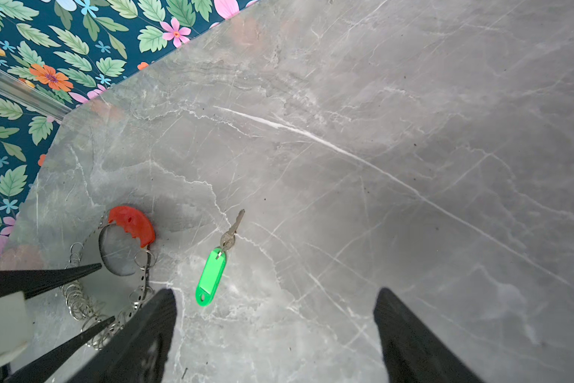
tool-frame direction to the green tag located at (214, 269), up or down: Down.
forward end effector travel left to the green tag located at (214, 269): 10.7 cm.
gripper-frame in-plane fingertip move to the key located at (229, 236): Left: 4.0 cm and down: 8.9 cm.
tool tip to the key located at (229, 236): 15.9 cm.
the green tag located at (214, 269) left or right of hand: Left.
